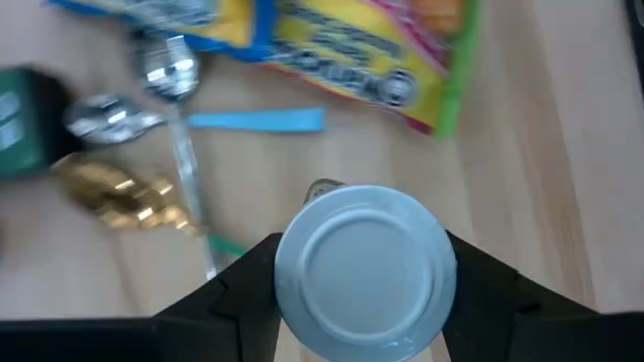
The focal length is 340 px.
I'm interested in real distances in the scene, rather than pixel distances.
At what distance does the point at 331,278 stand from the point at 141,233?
0.186m

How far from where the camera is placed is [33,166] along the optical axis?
190mm

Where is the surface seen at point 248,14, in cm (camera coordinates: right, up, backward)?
(-3.7, 8.5, -17.6)

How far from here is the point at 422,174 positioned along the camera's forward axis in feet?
0.763

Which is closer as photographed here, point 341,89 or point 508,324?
point 508,324

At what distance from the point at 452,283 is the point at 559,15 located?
249mm

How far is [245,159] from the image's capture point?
0.743 feet

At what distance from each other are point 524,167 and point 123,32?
28.4 centimetres

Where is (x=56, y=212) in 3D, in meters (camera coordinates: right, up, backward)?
(-0.172, -0.021, -0.220)

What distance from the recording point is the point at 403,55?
0.193 metres

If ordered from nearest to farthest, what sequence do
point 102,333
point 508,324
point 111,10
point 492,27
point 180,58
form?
point 102,333, point 508,324, point 111,10, point 180,58, point 492,27

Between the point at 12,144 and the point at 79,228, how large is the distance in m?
0.062

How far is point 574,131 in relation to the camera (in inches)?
9.41

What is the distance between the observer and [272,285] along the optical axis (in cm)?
8.9

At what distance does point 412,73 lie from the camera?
196 mm

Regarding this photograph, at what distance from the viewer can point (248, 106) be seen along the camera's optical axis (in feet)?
0.743

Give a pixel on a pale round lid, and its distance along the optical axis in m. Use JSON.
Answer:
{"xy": [364, 272], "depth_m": 0.080}

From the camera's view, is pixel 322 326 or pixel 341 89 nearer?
pixel 322 326
